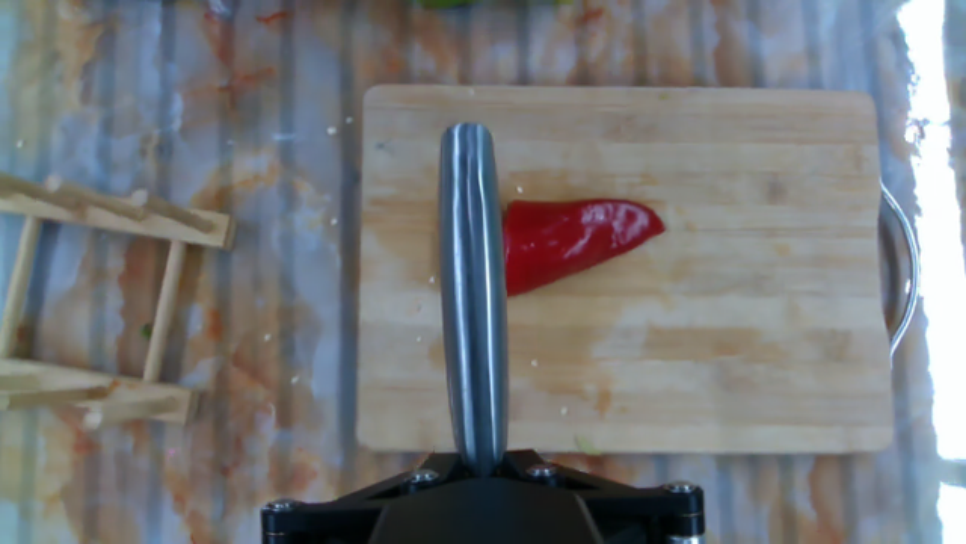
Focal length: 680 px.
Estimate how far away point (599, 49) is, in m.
0.472
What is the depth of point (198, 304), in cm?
44.7
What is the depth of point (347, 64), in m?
0.468
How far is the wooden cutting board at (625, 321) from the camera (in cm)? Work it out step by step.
Physical size: about 23.4 cm
Edges: (624, 451), (627, 90)
Size in the image = sqrt((627 - 624)^2 + (451 - 90)^2) = 361 px
Depth = focal length * physical size / size in the image = 680 * 23.4 / 361 = 44.1 cm
